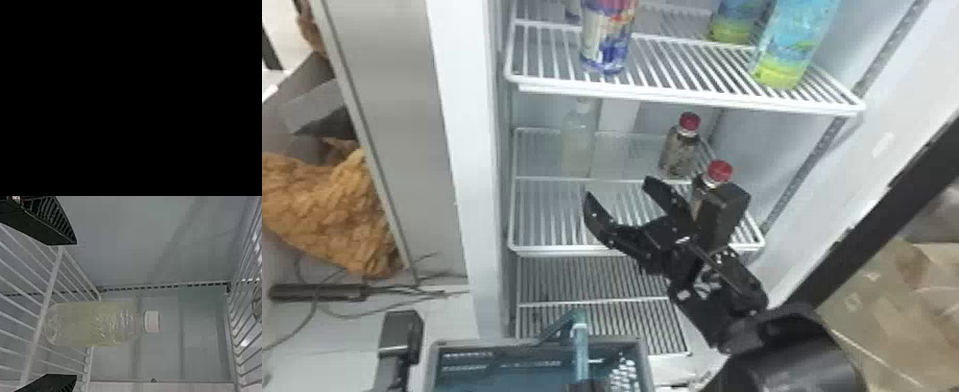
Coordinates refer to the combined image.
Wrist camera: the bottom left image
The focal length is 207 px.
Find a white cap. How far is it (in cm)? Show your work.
Pixel: (151, 322)
Endpoints: (152, 310), (152, 331)
Apparent size = 331 - 310 = 21 px
Actual size ~ 2.7 cm
Depth = focal length * actual size / apparent size = 207 * 2.7 / 21 = 26.6 cm
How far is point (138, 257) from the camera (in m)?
0.35
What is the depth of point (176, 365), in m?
0.40
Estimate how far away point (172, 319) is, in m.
0.44
